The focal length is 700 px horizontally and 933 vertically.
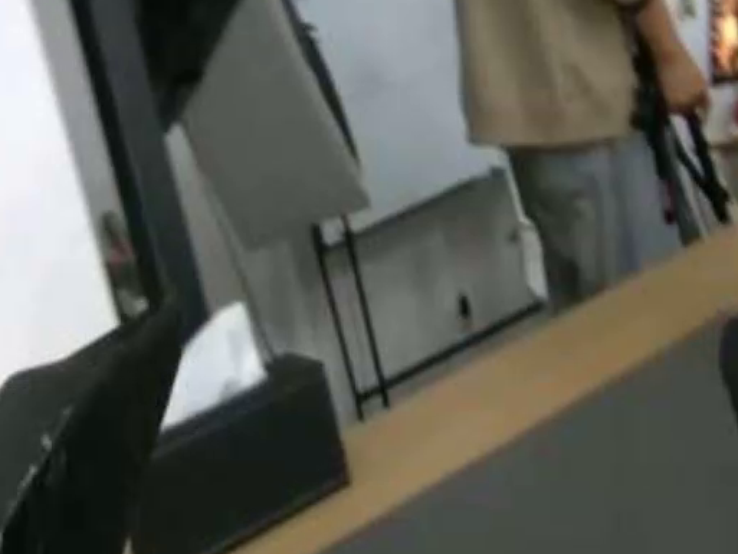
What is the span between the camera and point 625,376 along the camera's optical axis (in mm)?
636

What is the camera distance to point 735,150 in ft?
5.755

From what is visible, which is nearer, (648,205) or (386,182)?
(648,205)

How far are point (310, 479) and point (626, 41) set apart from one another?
3.371 ft

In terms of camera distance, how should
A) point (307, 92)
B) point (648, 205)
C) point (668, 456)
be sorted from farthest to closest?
point (307, 92) > point (648, 205) > point (668, 456)

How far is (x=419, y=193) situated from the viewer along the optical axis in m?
2.984

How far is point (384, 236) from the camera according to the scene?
325.9 centimetres

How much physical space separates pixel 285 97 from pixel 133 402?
1718 mm

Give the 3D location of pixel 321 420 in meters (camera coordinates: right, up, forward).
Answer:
(-0.042, -0.098, 0.633)

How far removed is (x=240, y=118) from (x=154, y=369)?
1821 millimetres

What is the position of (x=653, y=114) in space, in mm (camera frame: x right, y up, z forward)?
(568, 242, 1382)

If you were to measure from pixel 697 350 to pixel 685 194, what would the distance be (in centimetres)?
95.1

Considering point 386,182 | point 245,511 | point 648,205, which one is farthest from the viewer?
point 386,182

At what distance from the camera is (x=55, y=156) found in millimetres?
707

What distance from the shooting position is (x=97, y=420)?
99mm

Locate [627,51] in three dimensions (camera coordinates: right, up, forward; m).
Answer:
(0.503, 0.327, 1.353)

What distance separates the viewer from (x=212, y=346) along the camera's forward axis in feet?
2.206

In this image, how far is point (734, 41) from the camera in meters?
1.811

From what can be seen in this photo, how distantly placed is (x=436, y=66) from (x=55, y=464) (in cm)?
299.7

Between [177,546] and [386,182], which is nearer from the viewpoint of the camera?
[177,546]

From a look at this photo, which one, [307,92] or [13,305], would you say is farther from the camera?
[307,92]

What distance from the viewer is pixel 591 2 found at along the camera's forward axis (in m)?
1.325

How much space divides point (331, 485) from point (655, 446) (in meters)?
0.283
